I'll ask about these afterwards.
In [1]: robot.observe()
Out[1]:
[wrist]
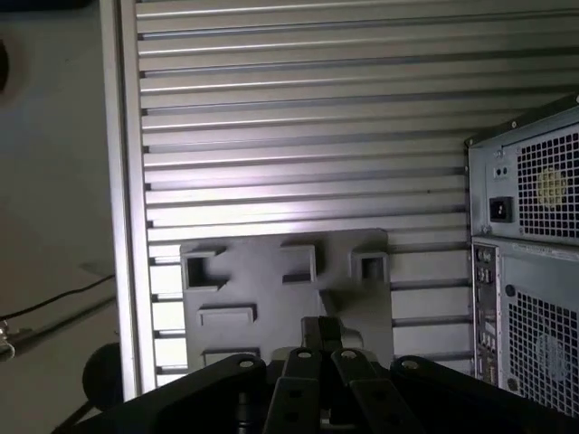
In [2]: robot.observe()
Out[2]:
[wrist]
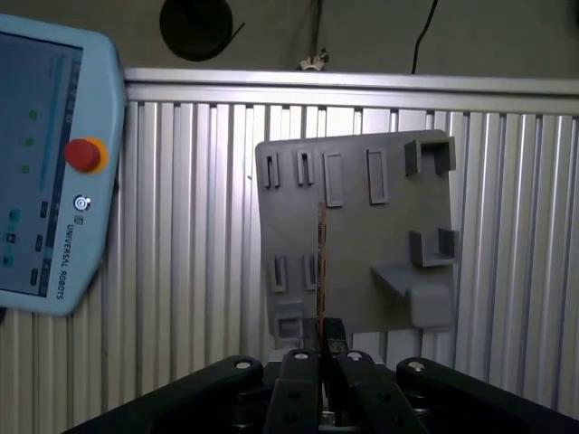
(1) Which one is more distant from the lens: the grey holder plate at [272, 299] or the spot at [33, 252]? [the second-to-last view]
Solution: the spot at [33, 252]
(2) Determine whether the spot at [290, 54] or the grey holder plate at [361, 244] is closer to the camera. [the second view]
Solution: the grey holder plate at [361, 244]
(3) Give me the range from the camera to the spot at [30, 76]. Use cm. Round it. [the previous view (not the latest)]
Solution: around 116 cm
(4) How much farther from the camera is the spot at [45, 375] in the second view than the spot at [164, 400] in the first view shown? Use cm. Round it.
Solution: 32 cm
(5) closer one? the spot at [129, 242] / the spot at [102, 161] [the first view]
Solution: the spot at [129, 242]
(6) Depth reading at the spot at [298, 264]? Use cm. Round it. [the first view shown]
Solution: around 37 cm
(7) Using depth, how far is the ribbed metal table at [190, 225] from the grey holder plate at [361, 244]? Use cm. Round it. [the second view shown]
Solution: around 19 cm
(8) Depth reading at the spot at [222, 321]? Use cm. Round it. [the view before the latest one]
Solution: around 37 cm
